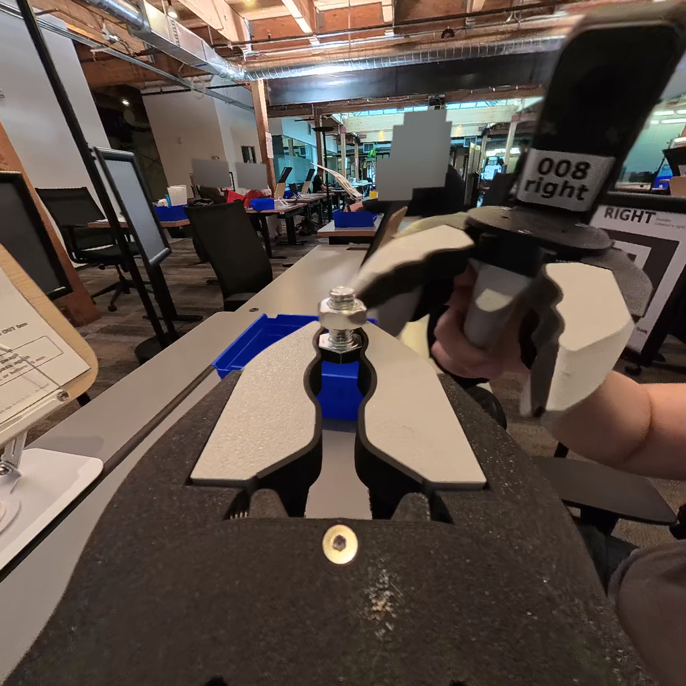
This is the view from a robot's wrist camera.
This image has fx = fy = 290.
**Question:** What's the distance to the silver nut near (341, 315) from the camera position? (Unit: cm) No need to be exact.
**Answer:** 10 cm

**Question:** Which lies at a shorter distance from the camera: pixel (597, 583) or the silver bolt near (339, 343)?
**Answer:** Pixel (597, 583)

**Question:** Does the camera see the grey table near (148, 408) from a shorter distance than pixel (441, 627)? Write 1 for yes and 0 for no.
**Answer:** 0

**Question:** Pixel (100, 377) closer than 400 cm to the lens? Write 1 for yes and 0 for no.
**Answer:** 1

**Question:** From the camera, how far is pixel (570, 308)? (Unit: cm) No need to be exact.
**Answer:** 10 cm

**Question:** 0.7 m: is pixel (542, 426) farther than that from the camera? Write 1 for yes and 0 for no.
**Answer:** 1

